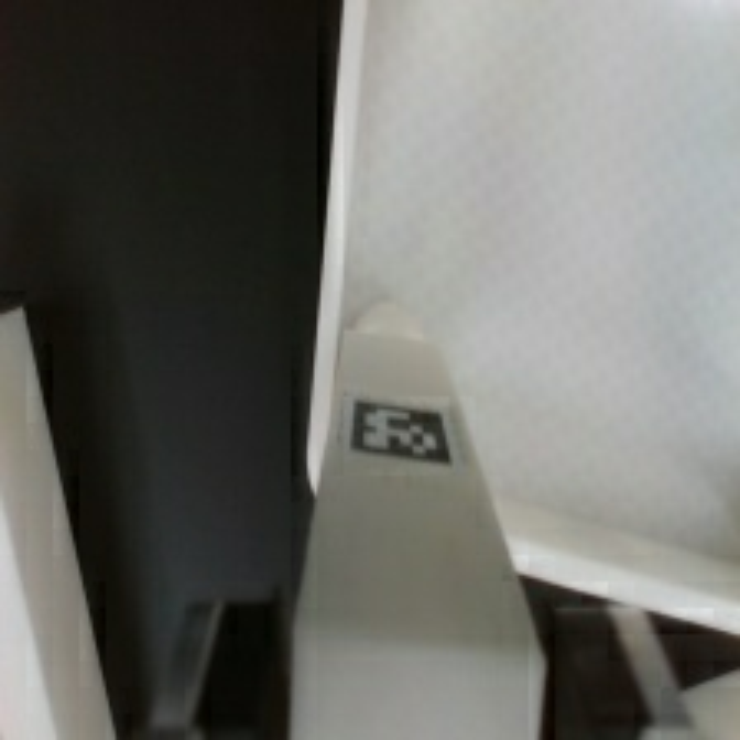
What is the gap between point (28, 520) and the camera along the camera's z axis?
7.57 inches

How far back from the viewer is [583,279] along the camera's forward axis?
0.198m

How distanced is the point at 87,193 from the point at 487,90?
0.492 ft

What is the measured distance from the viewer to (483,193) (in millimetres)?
194

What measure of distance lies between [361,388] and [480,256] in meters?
0.099

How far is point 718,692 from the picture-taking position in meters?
0.209

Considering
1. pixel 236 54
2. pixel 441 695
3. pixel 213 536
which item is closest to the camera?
pixel 441 695

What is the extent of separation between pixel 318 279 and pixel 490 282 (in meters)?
0.066

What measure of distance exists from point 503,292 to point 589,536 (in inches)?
2.59

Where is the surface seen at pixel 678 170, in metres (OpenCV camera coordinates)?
(0.112, -0.040, 0.193)

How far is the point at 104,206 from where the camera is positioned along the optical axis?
0.646ft

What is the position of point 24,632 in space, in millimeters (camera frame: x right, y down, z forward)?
(-126, 54, 187)

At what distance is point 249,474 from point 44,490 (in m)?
0.077

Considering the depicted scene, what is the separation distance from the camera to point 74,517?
21.1cm

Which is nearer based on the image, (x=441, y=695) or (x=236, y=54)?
(x=441, y=695)

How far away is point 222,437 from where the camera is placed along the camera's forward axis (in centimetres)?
20.8

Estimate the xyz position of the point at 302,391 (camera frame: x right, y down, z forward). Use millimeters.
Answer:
(-29, 6, 206)

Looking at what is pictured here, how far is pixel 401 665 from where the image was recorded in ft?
0.244

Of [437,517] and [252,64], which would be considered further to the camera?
[252,64]

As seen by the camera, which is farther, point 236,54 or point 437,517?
point 236,54

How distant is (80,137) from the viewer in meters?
0.194

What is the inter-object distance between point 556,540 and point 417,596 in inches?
5.48

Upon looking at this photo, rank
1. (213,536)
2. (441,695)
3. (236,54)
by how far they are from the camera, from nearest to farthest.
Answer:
(441,695) < (236,54) < (213,536)
